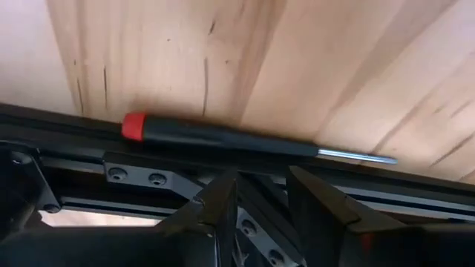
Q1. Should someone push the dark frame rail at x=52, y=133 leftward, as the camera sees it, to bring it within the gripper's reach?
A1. No

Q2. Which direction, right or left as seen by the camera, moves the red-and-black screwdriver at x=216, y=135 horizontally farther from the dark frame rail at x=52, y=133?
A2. Right

